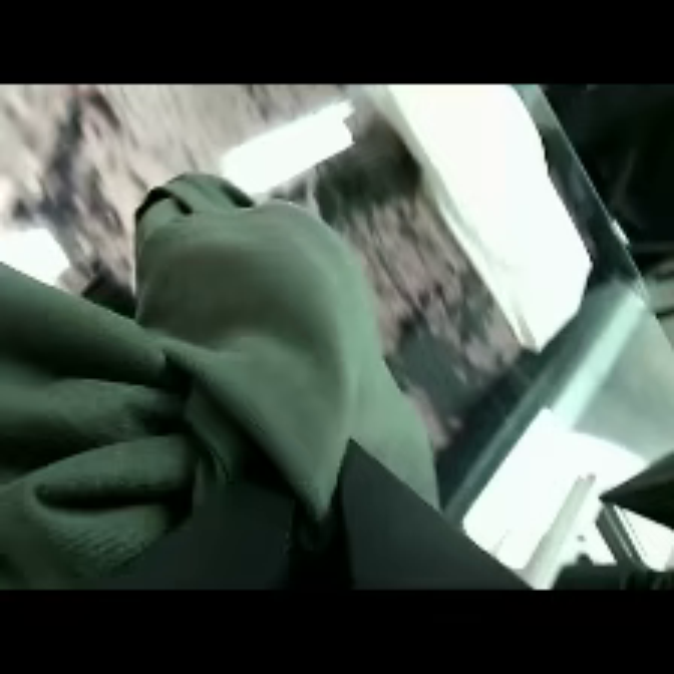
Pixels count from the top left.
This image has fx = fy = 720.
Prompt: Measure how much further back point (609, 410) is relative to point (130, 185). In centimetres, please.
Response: around 37.8 centimetres

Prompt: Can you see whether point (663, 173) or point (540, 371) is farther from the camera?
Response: point (663, 173)

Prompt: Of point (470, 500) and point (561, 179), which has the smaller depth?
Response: point (470, 500)

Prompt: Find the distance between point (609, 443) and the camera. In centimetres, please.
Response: around 88.0 centimetres

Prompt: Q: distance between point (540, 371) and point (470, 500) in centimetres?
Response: around 20.6 centimetres

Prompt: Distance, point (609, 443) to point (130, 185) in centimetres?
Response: around 65.2 centimetres

